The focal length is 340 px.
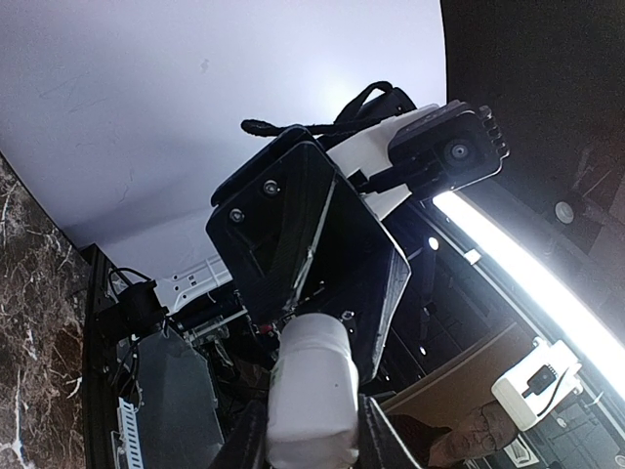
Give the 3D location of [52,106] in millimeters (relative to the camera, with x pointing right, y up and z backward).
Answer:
(-451, 232, -451)

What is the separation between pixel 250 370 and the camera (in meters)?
3.592

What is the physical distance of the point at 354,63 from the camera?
640mm

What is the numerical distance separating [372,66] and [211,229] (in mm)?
652

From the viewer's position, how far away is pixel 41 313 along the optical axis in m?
0.378

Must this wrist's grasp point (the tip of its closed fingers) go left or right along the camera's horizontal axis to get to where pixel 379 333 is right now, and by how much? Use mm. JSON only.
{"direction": "right", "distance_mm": 28}

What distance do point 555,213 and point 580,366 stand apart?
1.873 meters

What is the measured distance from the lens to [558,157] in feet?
5.749

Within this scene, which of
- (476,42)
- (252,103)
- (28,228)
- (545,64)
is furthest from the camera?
(476,42)

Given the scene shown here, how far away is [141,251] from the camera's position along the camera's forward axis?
71.8cm

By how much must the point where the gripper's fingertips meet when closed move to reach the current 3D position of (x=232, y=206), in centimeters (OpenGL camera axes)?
(-3.6, 6.8, -6.3)

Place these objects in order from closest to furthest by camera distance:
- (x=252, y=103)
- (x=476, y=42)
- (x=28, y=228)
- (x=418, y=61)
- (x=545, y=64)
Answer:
(x=28, y=228) → (x=252, y=103) → (x=418, y=61) → (x=545, y=64) → (x=476, y=42)

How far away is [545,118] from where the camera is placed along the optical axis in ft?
5.723

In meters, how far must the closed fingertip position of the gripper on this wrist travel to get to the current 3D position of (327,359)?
0.018

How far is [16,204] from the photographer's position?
0.405 metres

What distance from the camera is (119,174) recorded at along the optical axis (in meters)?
0.591

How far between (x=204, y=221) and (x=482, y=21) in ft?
8.107

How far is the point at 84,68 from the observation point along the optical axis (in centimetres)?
44.4

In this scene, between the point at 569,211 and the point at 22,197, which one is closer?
the point at 22,197

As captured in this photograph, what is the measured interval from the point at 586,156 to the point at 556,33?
78.5 cm

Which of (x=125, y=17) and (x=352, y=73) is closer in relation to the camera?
(x=125, y=17)

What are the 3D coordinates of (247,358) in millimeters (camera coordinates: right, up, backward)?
(-642, -1382, -3592)

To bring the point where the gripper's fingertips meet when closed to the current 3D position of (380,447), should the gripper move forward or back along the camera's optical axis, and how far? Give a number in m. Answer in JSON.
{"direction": "back", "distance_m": 0.029}

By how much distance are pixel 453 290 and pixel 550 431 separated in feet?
7.442

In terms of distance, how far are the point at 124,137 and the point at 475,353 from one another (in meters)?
2.742

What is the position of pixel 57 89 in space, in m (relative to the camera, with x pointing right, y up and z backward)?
(-0.436, 0.258, -0.440)
